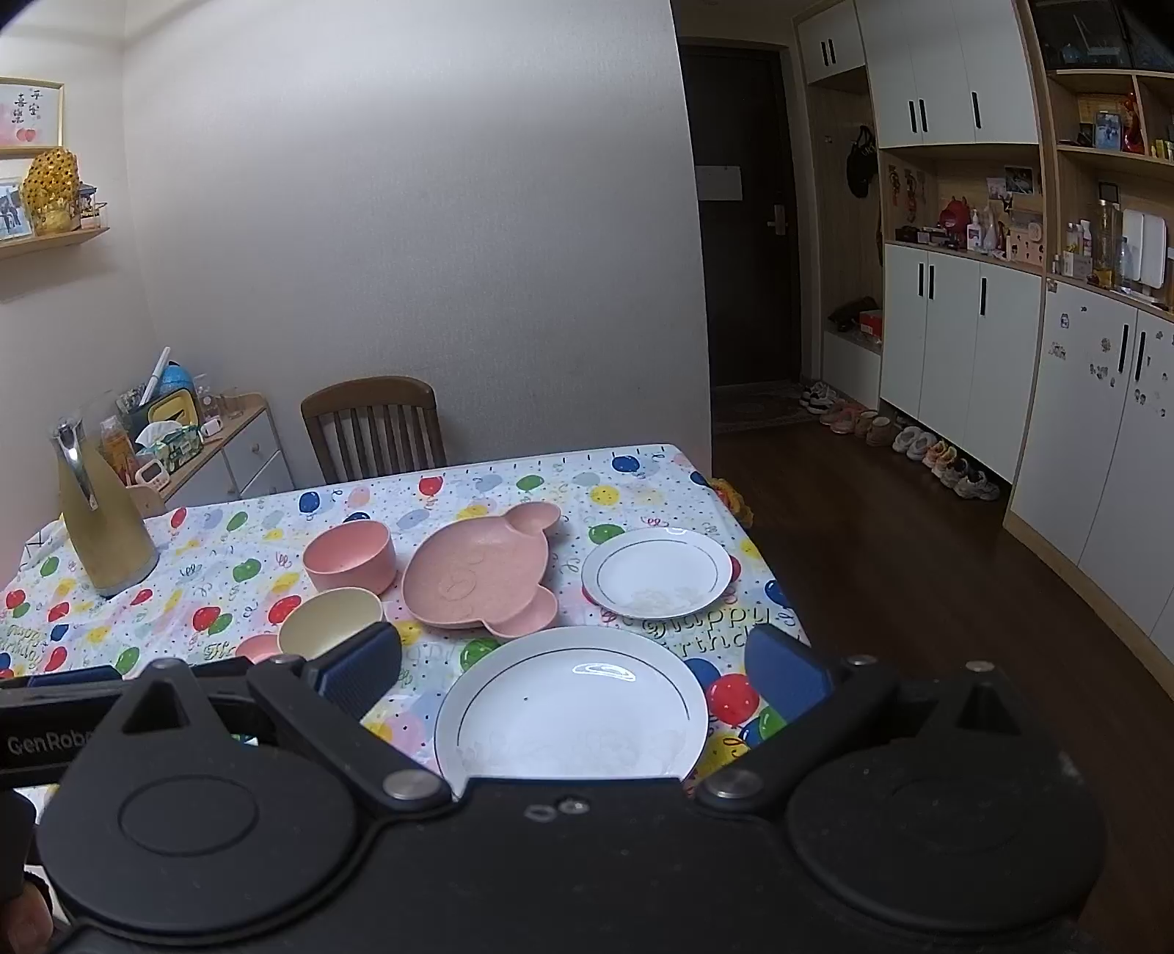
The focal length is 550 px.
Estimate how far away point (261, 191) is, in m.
1.120
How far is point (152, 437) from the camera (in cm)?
96.6
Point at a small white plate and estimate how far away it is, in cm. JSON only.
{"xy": [657, 573], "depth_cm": 56.7}
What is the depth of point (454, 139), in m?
1.141
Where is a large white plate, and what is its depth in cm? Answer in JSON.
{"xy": [573, 705], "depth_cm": 42.4}
